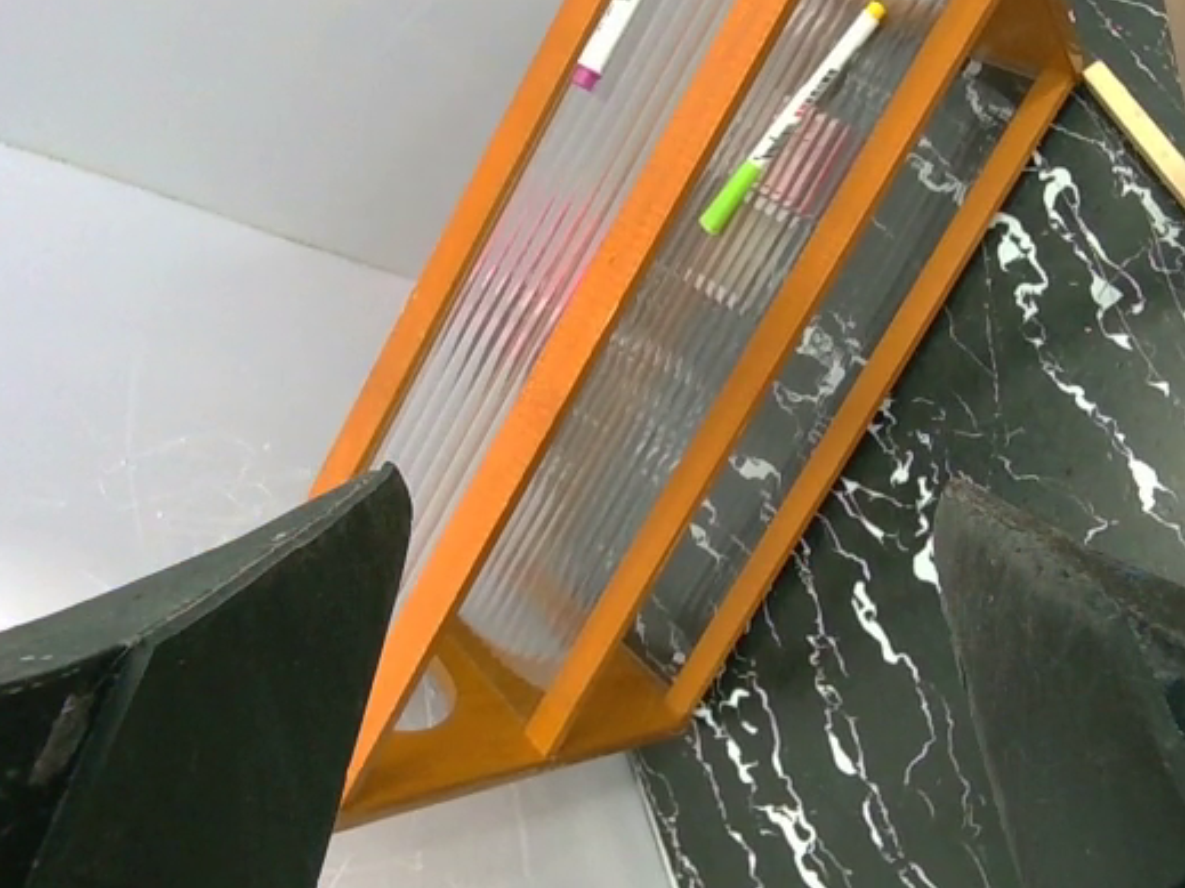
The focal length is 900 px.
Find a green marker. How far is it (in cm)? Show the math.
Location: (740, 183)
Edge pixels: (706, 229), (879, 2)
Apparent size = √((879 - 706)² + (229 - 2)²) = 285 px
Physical size ≈ 14.1 cm
Distance = focal length · physical size / apparent size = 900 · 14.1 / 285 = 44.5 cm
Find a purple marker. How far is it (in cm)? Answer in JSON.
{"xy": [624, 5], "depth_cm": 35.2}
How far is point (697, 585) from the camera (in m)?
0.621
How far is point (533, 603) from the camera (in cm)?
49.8
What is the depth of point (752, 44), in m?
0.321
